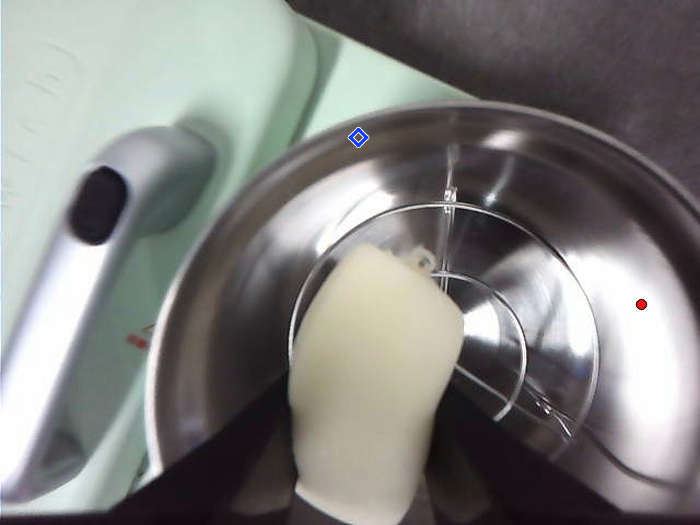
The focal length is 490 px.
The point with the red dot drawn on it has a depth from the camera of fifteen centimetres.
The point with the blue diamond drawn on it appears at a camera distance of thirteen centimetres.
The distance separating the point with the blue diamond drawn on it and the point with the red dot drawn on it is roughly ten centimetres.
